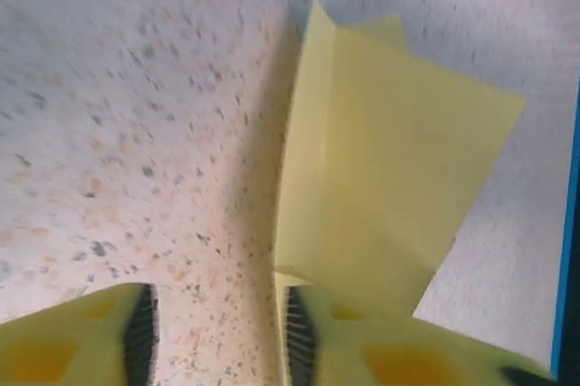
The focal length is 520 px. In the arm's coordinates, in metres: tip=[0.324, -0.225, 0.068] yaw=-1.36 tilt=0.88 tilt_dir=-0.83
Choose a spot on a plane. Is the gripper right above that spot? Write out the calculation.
Plane: at (386, 162)
Going straight down, the gripper lands at: (57, 238)
Offset right in the picture ≈ 0.129 m
Offset up in the picture ≈ 0.008 m
Picture right, in the arm's axes = (cos(yaw), sin(yaw)) = (cos(-1.36), sin(-1.36)) = (0.209, -0.978)
Picture up, in the arm's axes = (-sin(yaw), cos(yaw)) = (0.978, 0.209)
Move = offset right * picture right + offset up * picture up = 0.129 * (0.209, -0.978) + 0.008 * (0.978, 0.209) = (0.035, -0.124) m
Target = tip + move = (0.324, -0.225) + (0.035, -0.124) = (0.359, -0.349) m
Distance to move = sqrt(0.035^2 + (-0.124)^2) = 0.129 m
Lined up (within 0.02 m)? 0.129 >= 0.02, so no
